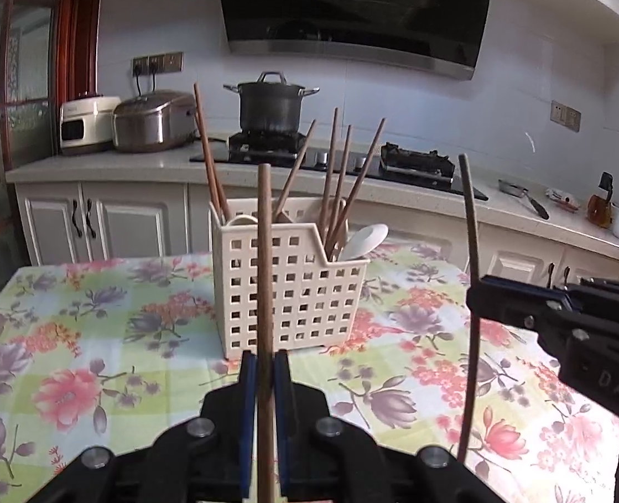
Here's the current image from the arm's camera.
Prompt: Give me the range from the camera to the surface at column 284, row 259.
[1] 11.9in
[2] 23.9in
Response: 1

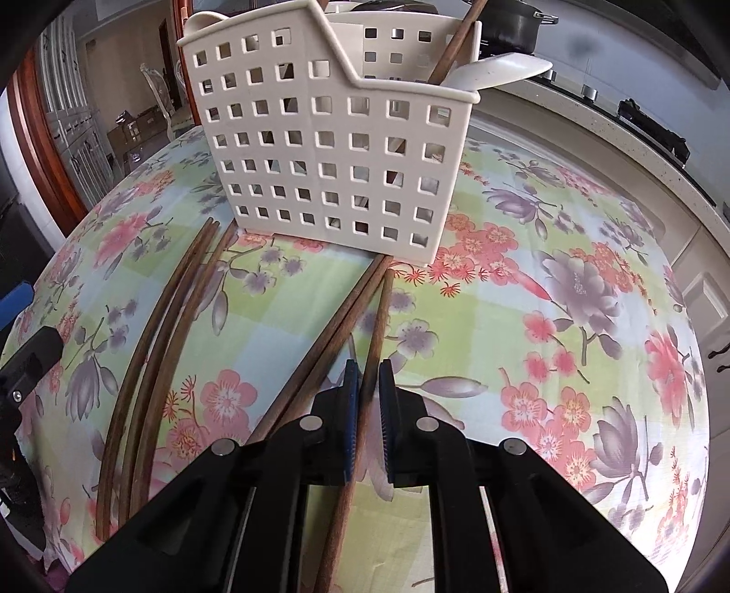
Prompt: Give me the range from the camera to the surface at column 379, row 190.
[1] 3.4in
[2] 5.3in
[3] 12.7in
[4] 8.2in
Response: 2

